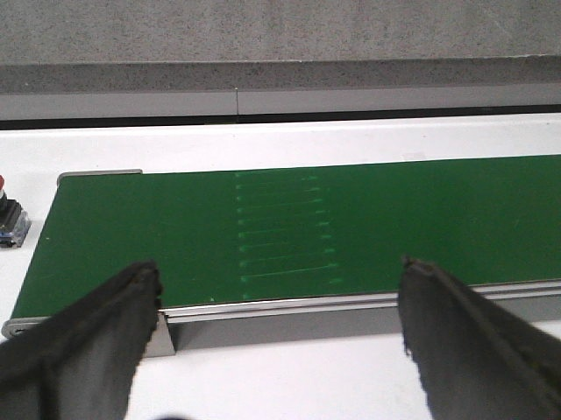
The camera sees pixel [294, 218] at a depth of 15.2 inches.
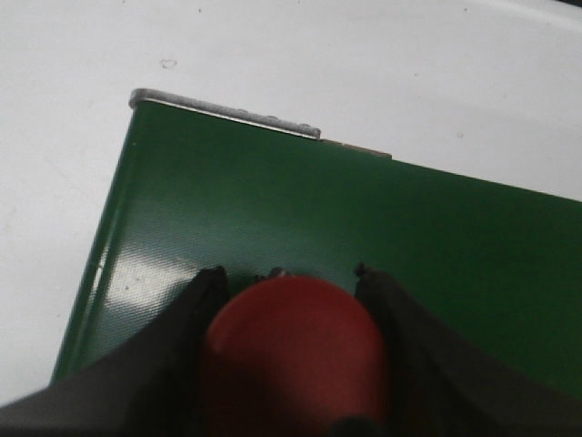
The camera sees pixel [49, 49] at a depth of 10.0 inches.
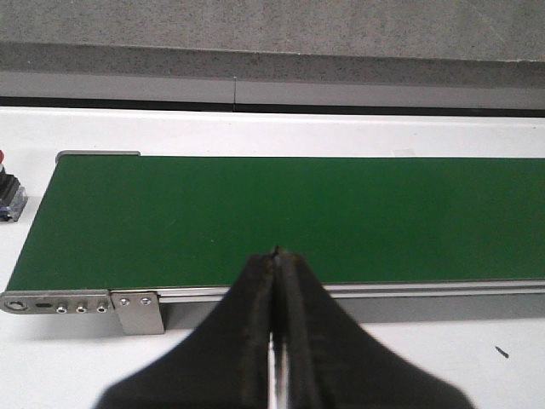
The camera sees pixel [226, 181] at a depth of 15.8 inches.
